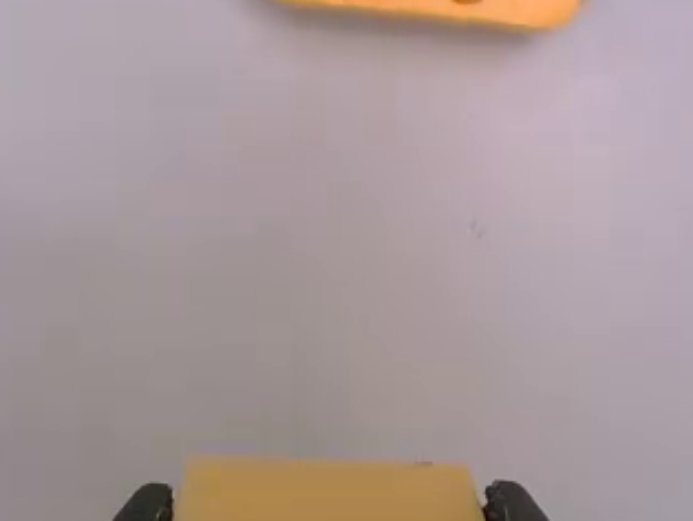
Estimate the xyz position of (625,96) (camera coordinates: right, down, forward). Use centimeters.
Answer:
(5.0, -2.9, 15.4)

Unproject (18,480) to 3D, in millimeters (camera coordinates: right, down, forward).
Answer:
(-64, 43, 168)

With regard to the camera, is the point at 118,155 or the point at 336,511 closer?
the point at 336,511

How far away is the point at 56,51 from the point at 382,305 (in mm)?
76

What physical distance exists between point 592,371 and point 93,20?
112 millimetres

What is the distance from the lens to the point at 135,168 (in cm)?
15.7

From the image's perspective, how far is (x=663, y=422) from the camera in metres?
0.164

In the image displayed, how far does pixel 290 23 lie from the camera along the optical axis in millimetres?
153

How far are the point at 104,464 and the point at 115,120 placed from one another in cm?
6.6

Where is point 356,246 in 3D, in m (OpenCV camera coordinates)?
(0.002, -0.003, 0.159)

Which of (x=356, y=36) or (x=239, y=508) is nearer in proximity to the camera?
(x=239, y=508)

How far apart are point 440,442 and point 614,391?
1.33 inches

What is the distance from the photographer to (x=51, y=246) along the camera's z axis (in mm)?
160

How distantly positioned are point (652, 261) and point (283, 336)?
69mm

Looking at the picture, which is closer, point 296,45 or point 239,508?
point 239,508

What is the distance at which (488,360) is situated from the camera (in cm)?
16.2

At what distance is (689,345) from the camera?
0.161 metres

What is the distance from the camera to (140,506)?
85mm

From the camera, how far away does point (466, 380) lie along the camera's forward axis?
0.535 ft

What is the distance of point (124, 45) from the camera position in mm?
154

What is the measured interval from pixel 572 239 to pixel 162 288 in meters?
0.076
